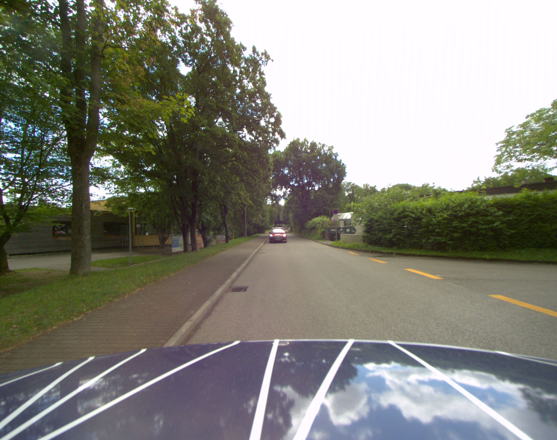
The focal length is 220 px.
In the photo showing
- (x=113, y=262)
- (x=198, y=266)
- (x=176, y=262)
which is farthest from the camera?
(x=113, y=262)

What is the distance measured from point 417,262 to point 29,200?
19032 mm

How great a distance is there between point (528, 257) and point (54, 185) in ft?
72.8

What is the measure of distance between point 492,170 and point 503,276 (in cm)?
1401

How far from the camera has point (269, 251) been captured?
1580 cm

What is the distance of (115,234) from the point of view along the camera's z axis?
24.0m

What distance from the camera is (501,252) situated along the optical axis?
9.57m

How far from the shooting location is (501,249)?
973 centimetres

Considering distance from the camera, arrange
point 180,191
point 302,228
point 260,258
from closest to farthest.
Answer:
point 180,191 < point 260,258 < point 302,228

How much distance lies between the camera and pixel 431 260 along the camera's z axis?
33.0 feet

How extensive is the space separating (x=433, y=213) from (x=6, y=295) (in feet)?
61.8

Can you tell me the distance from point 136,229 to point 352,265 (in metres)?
26.1

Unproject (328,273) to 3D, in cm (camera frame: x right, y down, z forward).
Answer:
(176, 190, 775)

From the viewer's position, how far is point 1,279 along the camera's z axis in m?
10.3

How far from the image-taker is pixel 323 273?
7844 mm

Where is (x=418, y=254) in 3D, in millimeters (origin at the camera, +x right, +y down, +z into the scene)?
(7007, 1730, 11025)

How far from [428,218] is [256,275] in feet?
29.4

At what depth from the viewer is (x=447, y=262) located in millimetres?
9532

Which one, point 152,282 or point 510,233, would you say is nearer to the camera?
point 152,282

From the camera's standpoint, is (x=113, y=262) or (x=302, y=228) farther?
(x=302, y=228)

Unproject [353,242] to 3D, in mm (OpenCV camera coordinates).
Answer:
(5311, 1605, 15555)

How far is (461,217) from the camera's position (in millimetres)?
9984

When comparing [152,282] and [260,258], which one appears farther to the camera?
[260,258]
